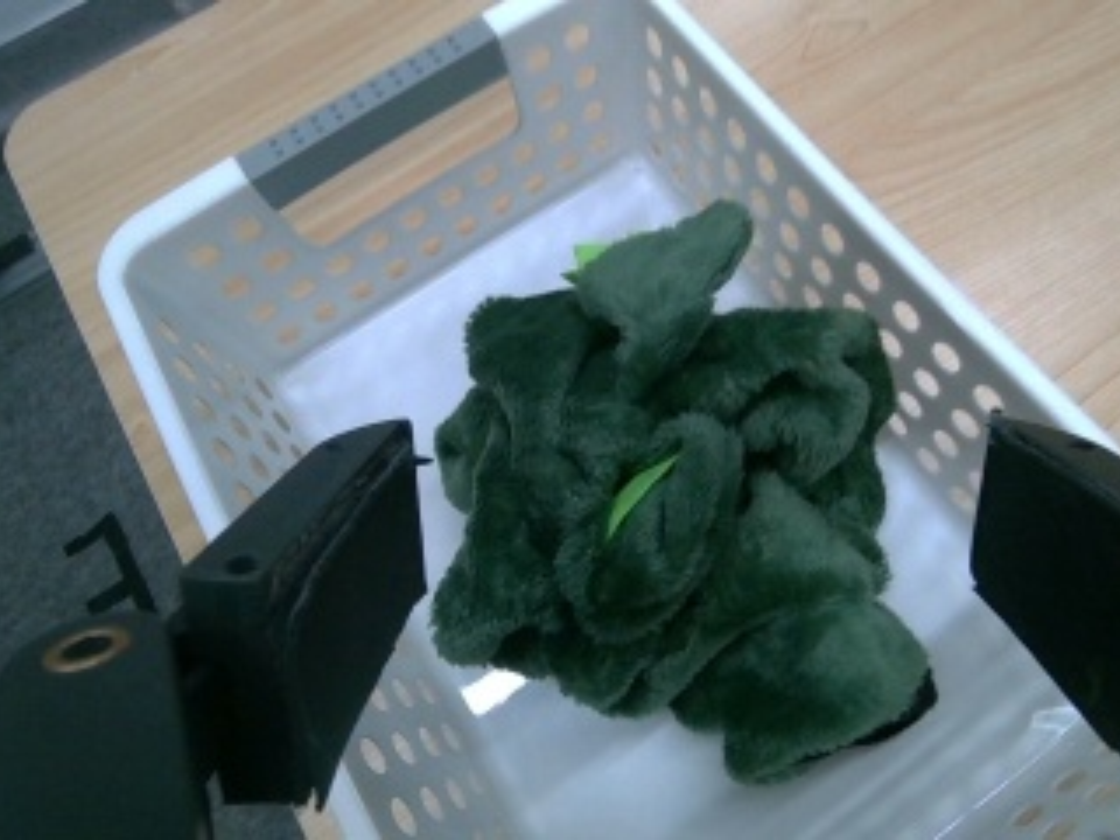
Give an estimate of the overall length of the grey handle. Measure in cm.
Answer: 7.7
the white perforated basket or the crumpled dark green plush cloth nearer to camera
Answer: crumpled dark green plush cloth
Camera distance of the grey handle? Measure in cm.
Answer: 20.9
